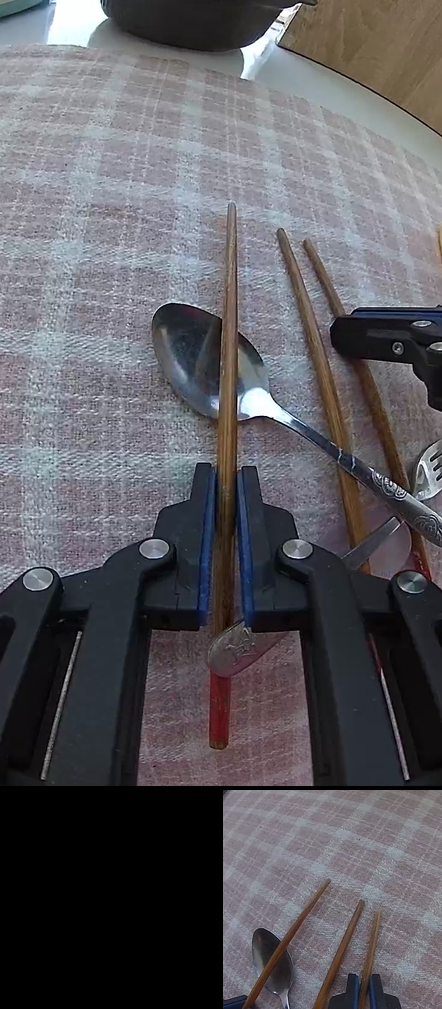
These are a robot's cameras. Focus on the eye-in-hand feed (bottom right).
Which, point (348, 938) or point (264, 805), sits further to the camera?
point (264, 805)

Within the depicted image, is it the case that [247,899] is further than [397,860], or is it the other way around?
[247,899]

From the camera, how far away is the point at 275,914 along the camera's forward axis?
0.153 metres

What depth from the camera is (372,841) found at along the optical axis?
0.504 feet

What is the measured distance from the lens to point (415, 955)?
0.115 meters

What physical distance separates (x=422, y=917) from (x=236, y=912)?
0.522 ft

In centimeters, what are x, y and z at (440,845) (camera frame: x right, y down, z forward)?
(8.7, -4.8, 13.8)

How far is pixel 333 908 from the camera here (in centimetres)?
14.1

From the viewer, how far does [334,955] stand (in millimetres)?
130

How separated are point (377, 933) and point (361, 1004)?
50 mm

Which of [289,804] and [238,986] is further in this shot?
[289,804]

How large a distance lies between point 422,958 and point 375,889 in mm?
60

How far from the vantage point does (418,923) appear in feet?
0.400

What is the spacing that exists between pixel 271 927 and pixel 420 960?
0.379 feet

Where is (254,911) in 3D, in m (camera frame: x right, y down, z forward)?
(-0.069, 0.008, 0.160)

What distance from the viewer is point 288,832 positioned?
18.2 centimetres

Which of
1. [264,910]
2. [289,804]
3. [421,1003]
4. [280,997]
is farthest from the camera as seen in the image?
[289,804]

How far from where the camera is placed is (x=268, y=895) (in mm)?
161

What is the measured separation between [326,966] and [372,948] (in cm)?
3.5

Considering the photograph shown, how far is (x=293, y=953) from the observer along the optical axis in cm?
13.8

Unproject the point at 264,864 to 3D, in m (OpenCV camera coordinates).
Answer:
(-0.066, -0.034, 0.175)

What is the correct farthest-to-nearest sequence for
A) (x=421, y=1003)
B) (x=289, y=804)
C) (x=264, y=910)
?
(x=289, y=804) > (x=264, y=910) > (x=421, y=1003)

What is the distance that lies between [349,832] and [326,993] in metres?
0.131
